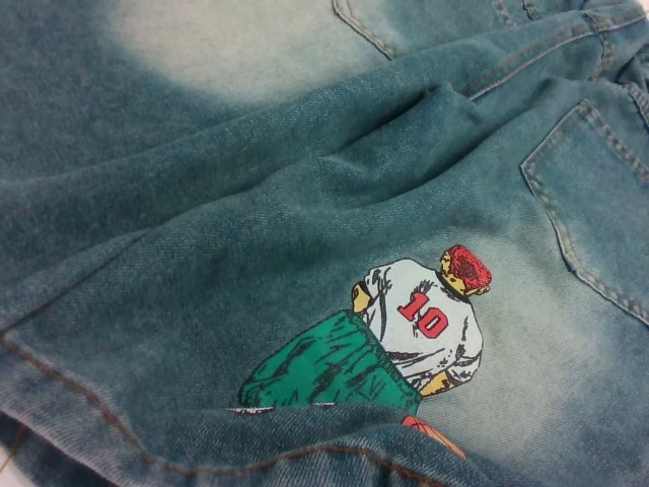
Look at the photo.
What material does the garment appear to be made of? Denim fabric
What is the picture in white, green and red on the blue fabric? It is a cartoon-style picture of a person seen from behind in a sports jersey.
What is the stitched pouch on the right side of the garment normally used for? Holding small personal items
Tell me the distance from the viewpoint to the spot at pixel column 134, row 15. [cm] Roughly is fine. approximately 27 cm
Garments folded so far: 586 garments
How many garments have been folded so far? A total of 586 garments have been folded so far.
Which is nearer to the camera, would you say: the spot at pixel column 166, row 171 or the spot at pixel column 644, row 418? the spot at pixel column 166, row 171
Give me the depth of the player at column 406, row 336. [cm] Roughly is fine. approximately 25 cm
Can you tell how far the spot at pixel column 74, row 391 is from the camera (cm)? Roughly is fine. approximately 18 cm
